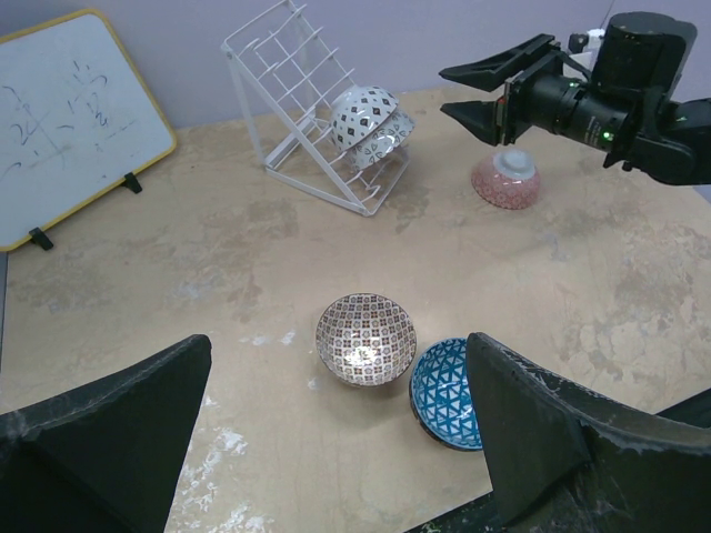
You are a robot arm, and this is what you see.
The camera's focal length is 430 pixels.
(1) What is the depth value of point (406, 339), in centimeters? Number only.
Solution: 50.0
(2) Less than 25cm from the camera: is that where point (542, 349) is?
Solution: No.
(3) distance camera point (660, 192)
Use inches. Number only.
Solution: 30.3
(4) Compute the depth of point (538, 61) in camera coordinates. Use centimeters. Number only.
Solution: 45.7
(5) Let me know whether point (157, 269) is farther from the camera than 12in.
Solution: Yes.
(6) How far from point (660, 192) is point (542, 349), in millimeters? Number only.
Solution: 434
